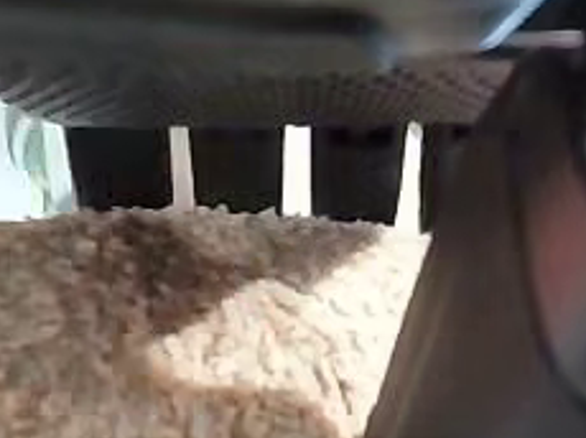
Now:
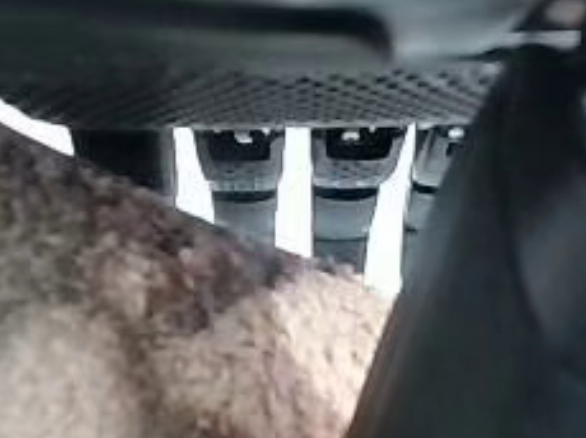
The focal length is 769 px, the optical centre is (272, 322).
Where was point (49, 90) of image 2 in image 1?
on the gripper
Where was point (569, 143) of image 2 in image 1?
on the gripper
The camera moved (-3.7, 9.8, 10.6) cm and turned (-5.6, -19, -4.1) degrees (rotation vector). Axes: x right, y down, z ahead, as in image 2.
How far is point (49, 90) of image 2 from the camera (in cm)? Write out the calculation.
In image 1: it moves with the camera, so can't triangulate
Depth by eye ≈ 7.5 cm
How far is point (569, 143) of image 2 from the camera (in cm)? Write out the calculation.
In image 1: it moves with the camera, so can't triangulate
Depth by eye ≈ 5.2 cm
